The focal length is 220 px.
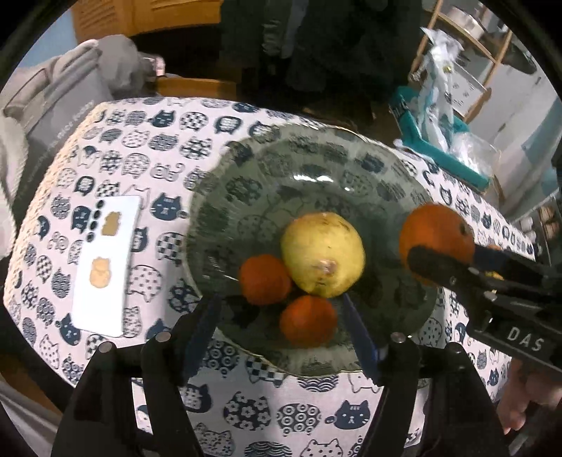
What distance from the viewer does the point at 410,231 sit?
126 millimetres

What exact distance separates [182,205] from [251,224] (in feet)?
0.273

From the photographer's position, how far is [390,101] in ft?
1.464

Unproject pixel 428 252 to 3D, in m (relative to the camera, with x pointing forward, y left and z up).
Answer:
(0.108, -0.091, -0.009)

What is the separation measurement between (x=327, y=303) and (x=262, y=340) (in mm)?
67

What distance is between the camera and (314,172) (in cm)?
25.7

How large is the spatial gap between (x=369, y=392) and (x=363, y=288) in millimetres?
113

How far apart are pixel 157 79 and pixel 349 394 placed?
95.4cm

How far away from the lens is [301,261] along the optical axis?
15.0cm

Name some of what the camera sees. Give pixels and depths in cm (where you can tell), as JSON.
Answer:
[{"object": "yellow pear", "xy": [321, 253], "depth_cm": 14.7}, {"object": "green glass plate", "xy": [316, 165]}, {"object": "white phone", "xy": [105, 260], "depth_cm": 17.4}]

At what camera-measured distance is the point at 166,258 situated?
7.89 inches

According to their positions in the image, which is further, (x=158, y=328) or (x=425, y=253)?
(x=158, y=328)

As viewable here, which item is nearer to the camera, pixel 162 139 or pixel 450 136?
pixel 162 139

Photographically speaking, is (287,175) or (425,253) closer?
(425,253)

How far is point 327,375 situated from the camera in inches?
4.92

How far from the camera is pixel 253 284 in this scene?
0.163 m

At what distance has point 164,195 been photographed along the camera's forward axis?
0.225m

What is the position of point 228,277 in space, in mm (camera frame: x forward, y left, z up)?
(202, 50, -39)
